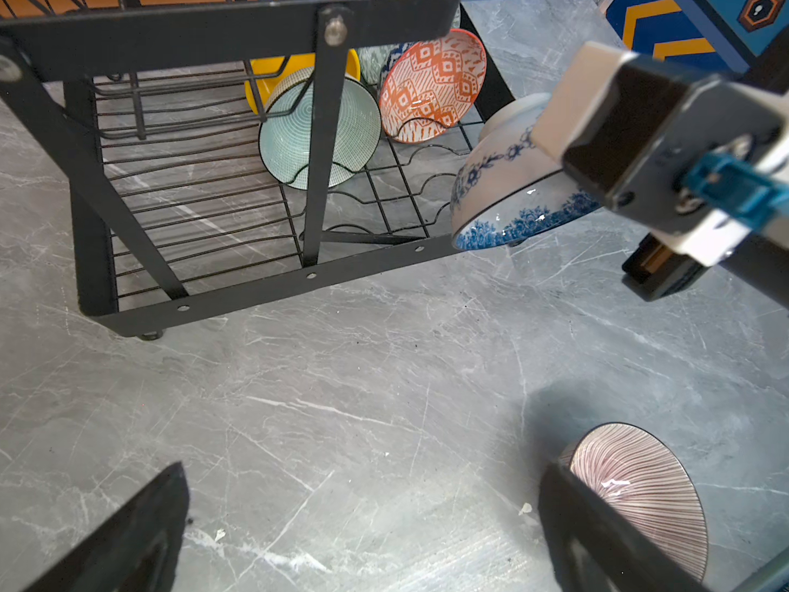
Please state the horizontal and vertical adjustment that aligns the gripper's axis with the orange diamond-patterned bowl at column 431, row 86. Measure in cm. Roughly is fine. Answer in JSON. Use signs: + is right and up. -> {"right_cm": 8, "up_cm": 8}
Please state the horizontal and vertical adjustment that aligns the gripper's axis with the blue-and-white floral bowl at column 511, row 183. Measure in cm. Roughly is fine. Answer in JSON. Positive means right and up. -> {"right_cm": 7, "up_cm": 5}
The dish rack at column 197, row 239, left of the hand or right of it? Answer in JSON. -> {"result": "left"}
